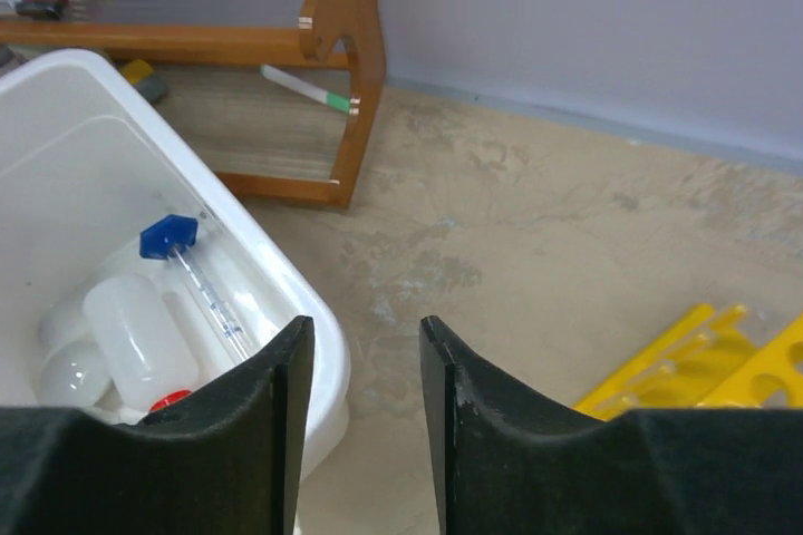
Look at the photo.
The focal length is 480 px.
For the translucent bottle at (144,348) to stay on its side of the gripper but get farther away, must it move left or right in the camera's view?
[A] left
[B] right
A
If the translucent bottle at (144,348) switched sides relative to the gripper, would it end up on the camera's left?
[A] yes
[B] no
B
